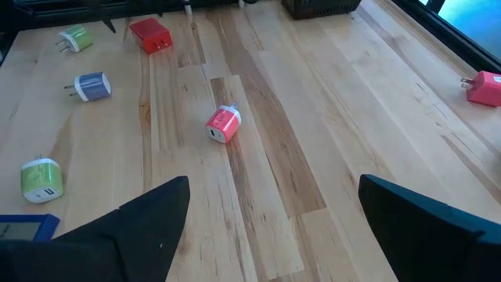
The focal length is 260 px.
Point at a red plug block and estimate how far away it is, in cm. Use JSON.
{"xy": [152, 34], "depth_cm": 40.4}
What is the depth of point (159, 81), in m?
0.380
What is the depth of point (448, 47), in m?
0.429
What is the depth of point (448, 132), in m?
0.322
